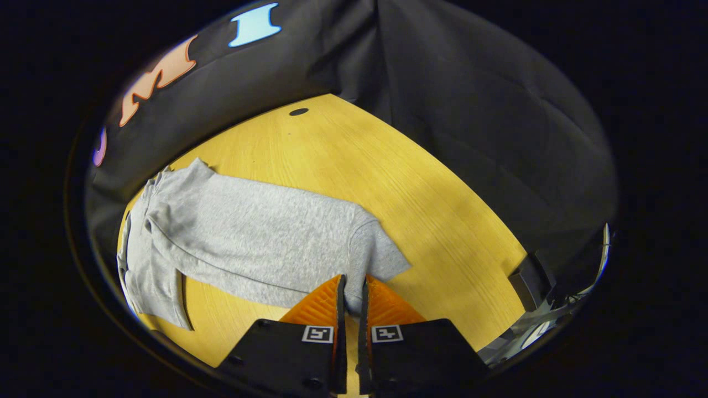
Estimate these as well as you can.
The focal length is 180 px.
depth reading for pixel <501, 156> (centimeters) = 35.9
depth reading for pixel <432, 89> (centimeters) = 41.0
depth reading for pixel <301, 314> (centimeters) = 8.0
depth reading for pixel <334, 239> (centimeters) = 17.0
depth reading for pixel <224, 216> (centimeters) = 19.4
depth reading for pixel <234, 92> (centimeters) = 34.1
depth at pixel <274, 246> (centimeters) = 16.7
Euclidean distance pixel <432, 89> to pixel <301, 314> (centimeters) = 64.5
